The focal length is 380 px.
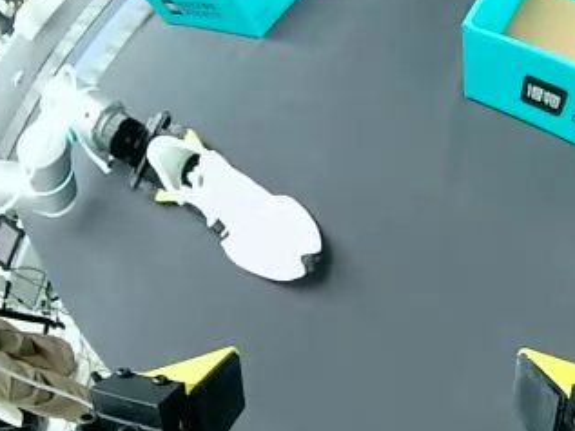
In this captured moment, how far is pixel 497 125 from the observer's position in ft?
1.44

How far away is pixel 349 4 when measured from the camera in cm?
62.0

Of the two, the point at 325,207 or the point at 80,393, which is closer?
the point at 325,207

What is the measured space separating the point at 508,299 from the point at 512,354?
0.07 m

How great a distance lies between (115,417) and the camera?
72 mm

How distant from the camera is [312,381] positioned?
1.453 feet

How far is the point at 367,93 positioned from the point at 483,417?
46.8 centimetres

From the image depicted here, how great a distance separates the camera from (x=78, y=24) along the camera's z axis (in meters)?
1.22

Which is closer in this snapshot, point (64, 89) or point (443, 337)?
point (443, 337)

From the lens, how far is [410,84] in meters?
0.51

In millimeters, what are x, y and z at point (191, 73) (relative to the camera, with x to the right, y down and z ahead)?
(-208, -285, 729)

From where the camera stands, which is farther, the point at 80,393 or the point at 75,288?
the point at 80,393

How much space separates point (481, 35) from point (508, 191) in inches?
7.66

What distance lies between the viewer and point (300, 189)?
1.743 ft

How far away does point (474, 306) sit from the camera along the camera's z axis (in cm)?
38.8

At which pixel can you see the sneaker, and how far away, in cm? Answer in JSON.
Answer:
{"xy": [247, 212], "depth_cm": 46.9}

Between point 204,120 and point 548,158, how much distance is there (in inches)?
21.90

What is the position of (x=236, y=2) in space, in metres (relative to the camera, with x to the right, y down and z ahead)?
(-0.108, -0.368, 0.594)
